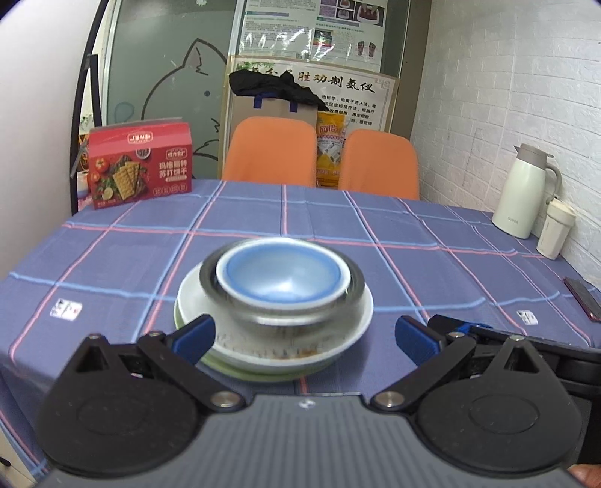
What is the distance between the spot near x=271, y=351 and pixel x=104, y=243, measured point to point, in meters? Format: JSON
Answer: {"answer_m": 0.338}
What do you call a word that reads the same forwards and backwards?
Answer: A palindrome
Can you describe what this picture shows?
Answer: A gripper faces a stack of bowls and plates on a table with a checked blue cloth, with a red box, a pale jug and orange chairs around it.
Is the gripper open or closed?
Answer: It is open.
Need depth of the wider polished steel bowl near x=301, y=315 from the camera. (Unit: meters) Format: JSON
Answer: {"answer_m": 0.193}
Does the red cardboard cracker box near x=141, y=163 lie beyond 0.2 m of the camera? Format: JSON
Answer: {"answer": true}
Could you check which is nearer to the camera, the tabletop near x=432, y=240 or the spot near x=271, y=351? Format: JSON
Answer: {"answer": "spot near x=271, y=351"}
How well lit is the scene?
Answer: The scene is brightly and fairly evenly lit, so things are easy to make out.
